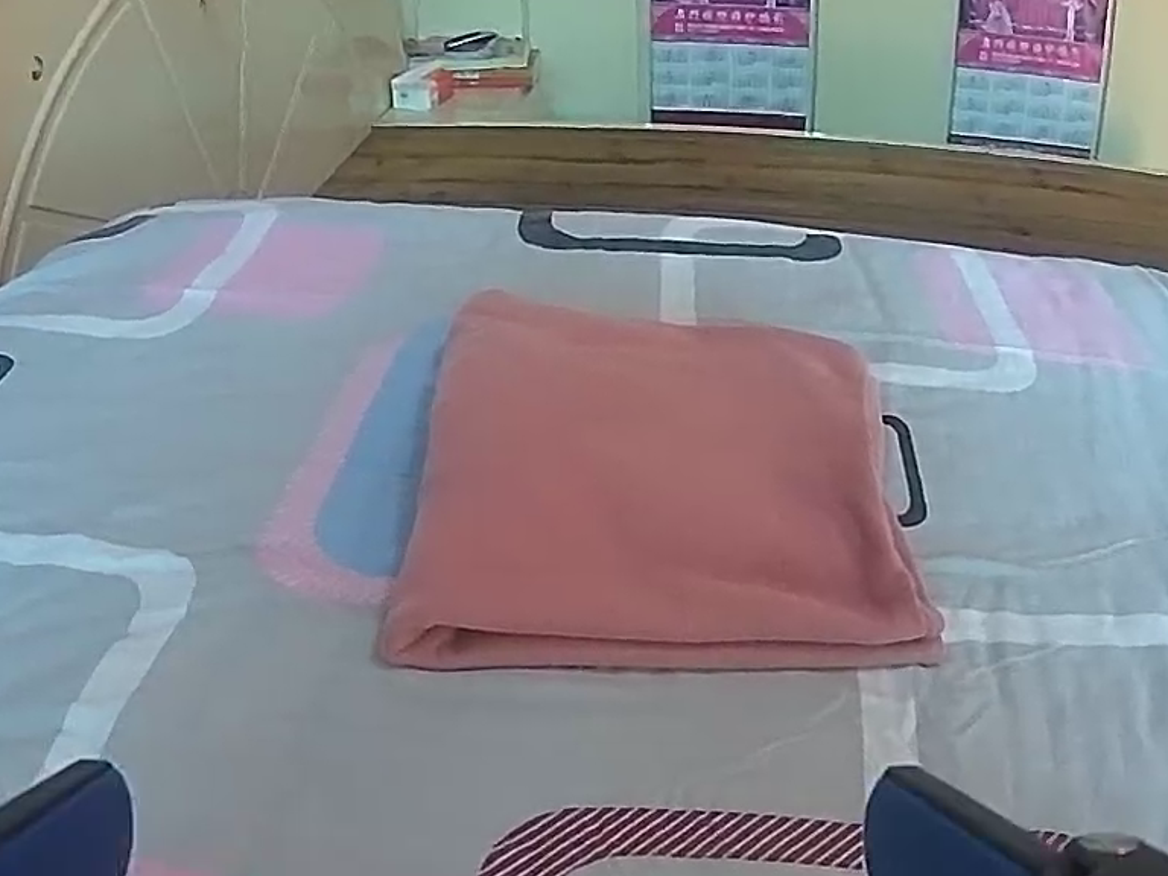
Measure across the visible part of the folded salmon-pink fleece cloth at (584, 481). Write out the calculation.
Actual size ≈ 23.3 cm
Edges: (421, 480), (884, 484)
Size in pixels = √((884 − 421)² + (484 − 480)²) = 463 px
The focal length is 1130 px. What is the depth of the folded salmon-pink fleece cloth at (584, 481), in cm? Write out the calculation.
Distance = focal length × actual size ÷ size in pixels = 1130 × 23.3 ÷ 463 = 56.9 cm
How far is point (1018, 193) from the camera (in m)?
1.93
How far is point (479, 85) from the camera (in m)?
2.50
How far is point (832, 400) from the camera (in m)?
0.61
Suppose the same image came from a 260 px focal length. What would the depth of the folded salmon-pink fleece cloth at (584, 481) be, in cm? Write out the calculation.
Distance = focal length × actual size ÷ size in pixels = 260 × 23.3 ÷ 463 = 13.1 cm
